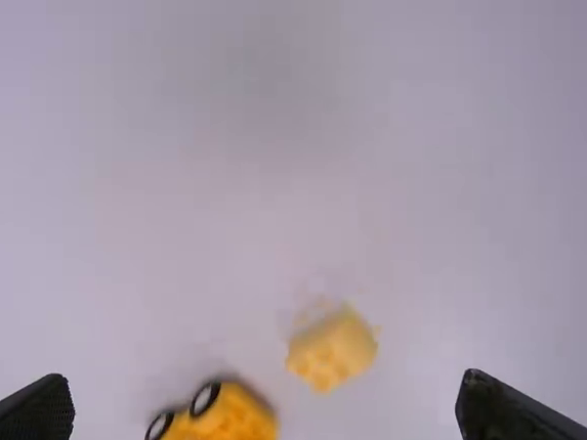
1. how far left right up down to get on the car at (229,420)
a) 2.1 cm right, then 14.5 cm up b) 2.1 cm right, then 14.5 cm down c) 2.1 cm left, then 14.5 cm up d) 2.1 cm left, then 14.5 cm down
d)
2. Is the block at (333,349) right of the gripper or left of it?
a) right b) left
a)
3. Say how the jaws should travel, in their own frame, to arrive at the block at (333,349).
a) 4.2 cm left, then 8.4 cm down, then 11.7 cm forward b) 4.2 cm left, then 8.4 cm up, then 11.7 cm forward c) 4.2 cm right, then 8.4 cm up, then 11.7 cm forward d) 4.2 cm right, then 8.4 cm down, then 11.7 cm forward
d)
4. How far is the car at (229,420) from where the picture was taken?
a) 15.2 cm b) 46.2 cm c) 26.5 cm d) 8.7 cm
c)
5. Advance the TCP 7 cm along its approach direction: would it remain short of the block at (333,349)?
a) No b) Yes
b)
